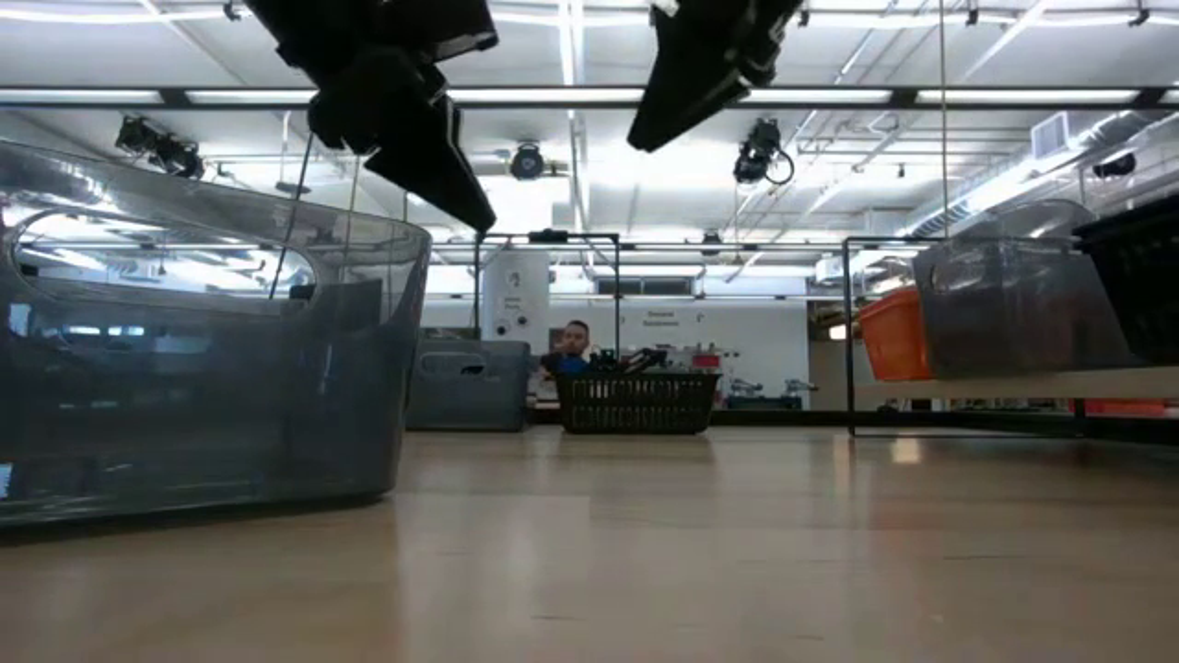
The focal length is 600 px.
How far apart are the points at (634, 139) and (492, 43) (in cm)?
10.8
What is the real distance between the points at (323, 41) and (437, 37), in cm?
6.1
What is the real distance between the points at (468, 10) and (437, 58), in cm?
5.1
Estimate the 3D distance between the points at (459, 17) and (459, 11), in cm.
0.3
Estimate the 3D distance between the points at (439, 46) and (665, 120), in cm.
14.0
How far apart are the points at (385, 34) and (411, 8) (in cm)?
2.1
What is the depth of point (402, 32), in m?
0.33
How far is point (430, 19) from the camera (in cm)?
33.3
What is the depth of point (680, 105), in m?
0.35
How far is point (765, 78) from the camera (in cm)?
41.0
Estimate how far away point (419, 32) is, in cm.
33.3
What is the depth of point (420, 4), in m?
0.33
